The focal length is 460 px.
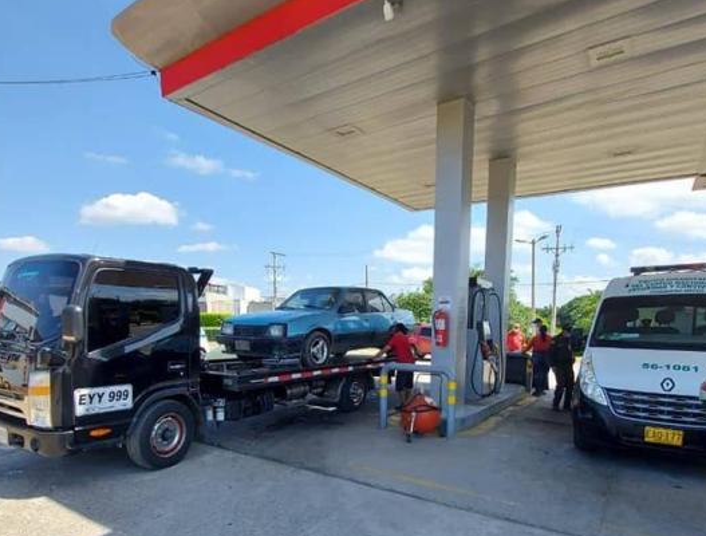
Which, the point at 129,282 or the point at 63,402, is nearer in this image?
the point at 63,402

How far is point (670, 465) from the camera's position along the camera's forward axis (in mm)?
5255

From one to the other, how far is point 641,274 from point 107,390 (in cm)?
726

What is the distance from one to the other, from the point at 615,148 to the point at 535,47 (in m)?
4.66

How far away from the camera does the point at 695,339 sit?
537cm

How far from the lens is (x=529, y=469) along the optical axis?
16.6ft

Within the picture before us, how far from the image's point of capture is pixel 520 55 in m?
6.11

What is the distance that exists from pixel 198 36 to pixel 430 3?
3144 mm

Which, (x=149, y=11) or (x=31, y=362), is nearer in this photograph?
(x=31, y=362)

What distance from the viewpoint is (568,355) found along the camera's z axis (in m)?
8.08

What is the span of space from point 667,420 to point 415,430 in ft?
9.47

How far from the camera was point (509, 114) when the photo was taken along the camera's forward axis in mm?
7897

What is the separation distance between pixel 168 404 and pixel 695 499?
538 centimetres

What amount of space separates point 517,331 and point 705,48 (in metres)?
7.20

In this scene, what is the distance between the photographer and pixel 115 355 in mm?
4528

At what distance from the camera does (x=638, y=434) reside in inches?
189

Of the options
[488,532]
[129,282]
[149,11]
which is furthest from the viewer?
[149,11]

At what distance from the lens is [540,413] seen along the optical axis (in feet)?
26.2

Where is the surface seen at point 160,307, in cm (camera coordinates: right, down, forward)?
(-216, 45, 507)

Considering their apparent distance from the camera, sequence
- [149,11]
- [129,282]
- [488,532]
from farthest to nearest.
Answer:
1. [149,11]
2. [129,282]
3. [488,532]

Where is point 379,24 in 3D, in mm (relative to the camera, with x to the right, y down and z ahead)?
(310, -2844, 5462)

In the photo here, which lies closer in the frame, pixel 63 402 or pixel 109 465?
pixel 63 402

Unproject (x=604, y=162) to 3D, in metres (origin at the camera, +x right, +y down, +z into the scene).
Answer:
(5.60, -2.33, 10.38)
